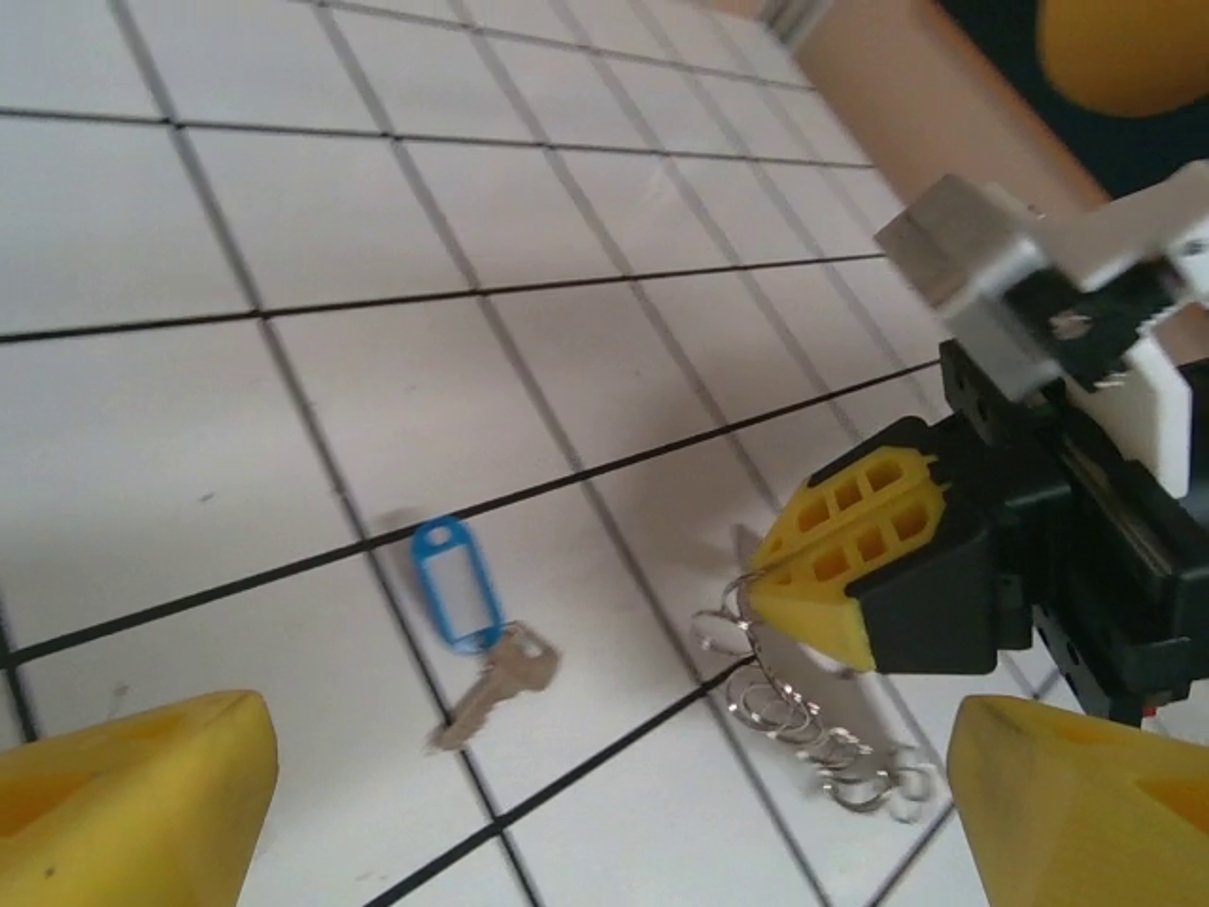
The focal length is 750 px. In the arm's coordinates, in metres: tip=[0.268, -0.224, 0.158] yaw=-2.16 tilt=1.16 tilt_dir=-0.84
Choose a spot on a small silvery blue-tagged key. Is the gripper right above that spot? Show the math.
Small silvery blue-tagged key: pixel (492, 684)
Going straight down, the gripper lands at: (326, 874)
Offset right in the picture ≈ 0.042 m
Offset up in the picture ≈ 0.059 m
Picture right, in the arm's axes = (cos(yaw), sin(yaw)) = (cos(-2.16), sin(-2.16)) = (-0.556, -0.831)
Picture up, in the arm's axes = (-sin(yaw), cos(yaw)) = (0.831, -0.556)
Move = offset right × picture right + offset up × picture up = 0.042 × (-0.556, -0.831) + 0.059 × (0.831, -0.556) = (0.026, -0.068) m
Goal = tip + move = (0.268, -0.224) + (0.026, -0.068) = (0.294, -0.292) m
Distance to move = √(0.026² + (-0.068)²) = 0.073 m
Lined up (within 0.02 m)? 0.073 ≥ 0.02, so no
